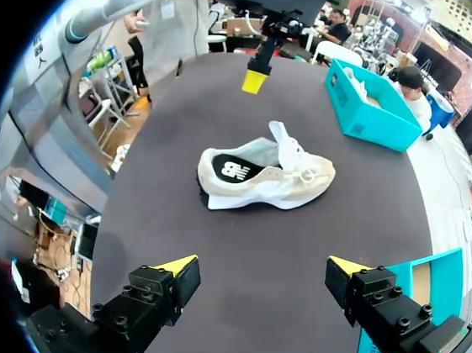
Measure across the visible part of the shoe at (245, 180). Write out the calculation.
Physical size ≈ 23.9 cm
Edge pixels: (203, 199), (308, 153)
Apparent size = √((308 − 203)² + (199 − 153)²) = 115 px
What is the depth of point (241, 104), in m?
0.510
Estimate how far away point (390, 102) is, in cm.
55.7
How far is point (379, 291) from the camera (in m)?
0.058
